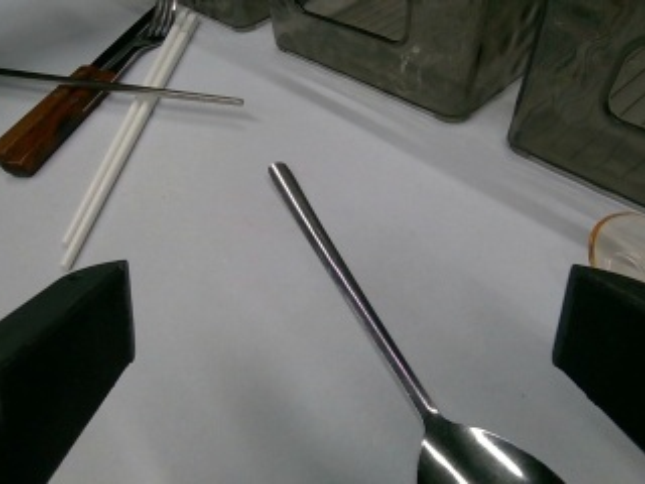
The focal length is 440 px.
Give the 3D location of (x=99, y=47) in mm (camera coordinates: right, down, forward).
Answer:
(-174, -152, 331)

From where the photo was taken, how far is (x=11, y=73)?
0.995 feet

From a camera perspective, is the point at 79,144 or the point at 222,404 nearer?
the point at 222,404

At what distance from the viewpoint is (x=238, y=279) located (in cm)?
17.2

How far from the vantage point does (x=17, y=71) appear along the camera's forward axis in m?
0.302

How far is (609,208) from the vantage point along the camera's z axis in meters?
0.178

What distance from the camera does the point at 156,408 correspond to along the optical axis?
14.1cm

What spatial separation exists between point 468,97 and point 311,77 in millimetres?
98

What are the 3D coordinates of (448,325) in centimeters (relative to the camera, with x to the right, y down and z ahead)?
(4.3, 2.9, 15.2)

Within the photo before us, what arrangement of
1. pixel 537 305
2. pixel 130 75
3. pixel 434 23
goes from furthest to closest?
pixel 130 75 > pixel 434 23 > pixel 537 305

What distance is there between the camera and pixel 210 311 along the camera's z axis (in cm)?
16.4

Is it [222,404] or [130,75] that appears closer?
[222,404]

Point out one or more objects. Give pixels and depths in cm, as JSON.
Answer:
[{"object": "spoon", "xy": [355, 303], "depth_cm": 16.0}]

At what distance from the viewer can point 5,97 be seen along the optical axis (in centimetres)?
29.5

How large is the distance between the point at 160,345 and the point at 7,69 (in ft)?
0.921

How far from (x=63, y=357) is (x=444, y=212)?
0.503 ft

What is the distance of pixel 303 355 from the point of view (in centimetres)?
14.9

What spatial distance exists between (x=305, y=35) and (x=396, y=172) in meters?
0.120
